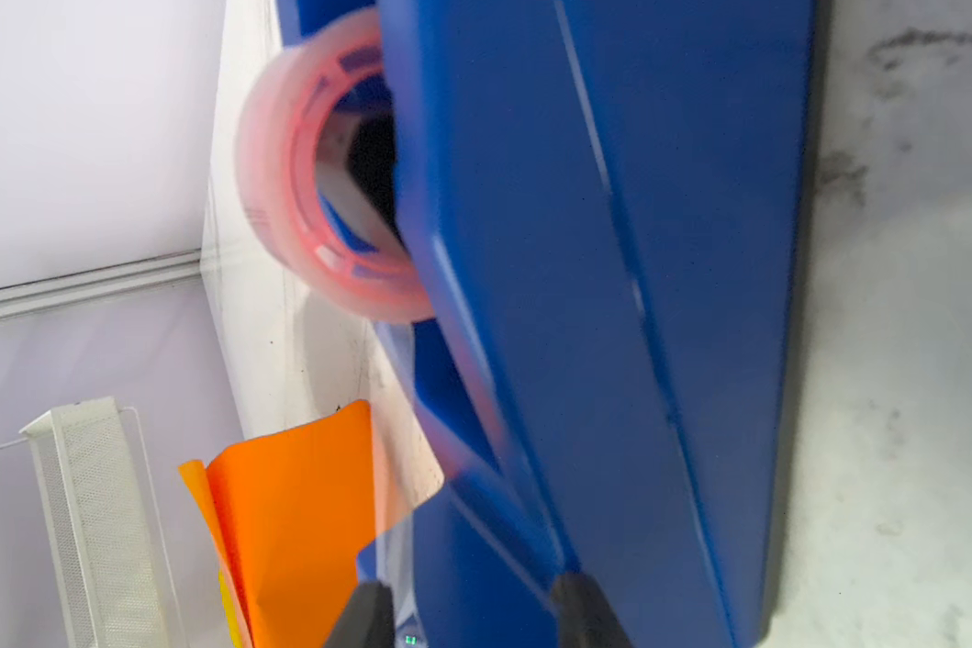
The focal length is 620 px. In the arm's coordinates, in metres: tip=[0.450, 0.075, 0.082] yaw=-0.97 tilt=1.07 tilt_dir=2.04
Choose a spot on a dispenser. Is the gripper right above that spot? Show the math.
Dispenser: at (597, 200)
Going straight down, the gripper lands at: (734, 468)
Gap right in the picture ≈ 0.007 m (measured in the arm's xy plane; from this camera angle, the point appears left of the landing spot)
Gap up in the picture ≈ 0.060 m
Picture right, in the arm's axes = (cos(yaw), sin(yaw)) = (cos(-0.97), sin(-0.97)) = (0.565, -0.825)
Picture up, in the arm's axes = (-sin(yaw), cos(yaw)) = (0.825, 0.565)
Move = gap right * picture right + gap up * picture up = 0.007 * (0.565, -0.825) + 0.060 * (0.825, 0.565) = (0.053, 0.028) m
Target = tip + move = (0.450, 0.075) + (0.053, 0.028) = (0.503, 0.103) m
Distance to move = sqrt(0.053^2 + 0.028^2) = 0.060 m
Lined up (within 0.02 m)? 0.060 >= 0.02, so no
